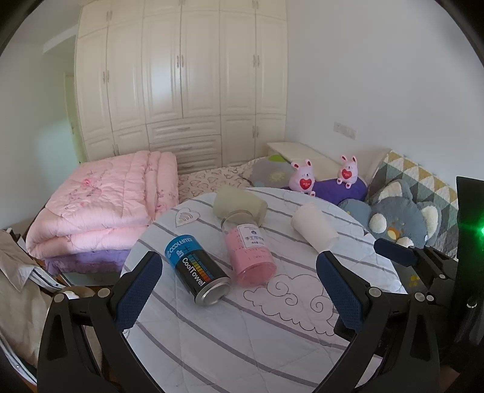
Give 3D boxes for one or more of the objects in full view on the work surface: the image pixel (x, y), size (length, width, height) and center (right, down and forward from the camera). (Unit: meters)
black and blue can: [207, 283]; [0.110, 0.054, 0.058]; [-0.071, 0.119, 0.264] m
pink jar: [253, 264]; [0.125, 0.061, 0.061]; [0.005, 0.090, 0.310] m

